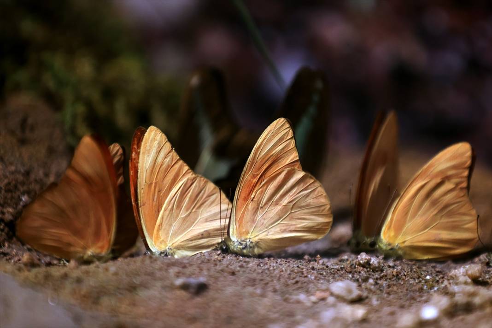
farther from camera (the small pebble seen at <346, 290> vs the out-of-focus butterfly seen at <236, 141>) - the out-of-focus butterfly
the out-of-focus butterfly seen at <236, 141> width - 4.5 centimeters
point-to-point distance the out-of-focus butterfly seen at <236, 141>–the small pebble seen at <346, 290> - 10.0 centimeters
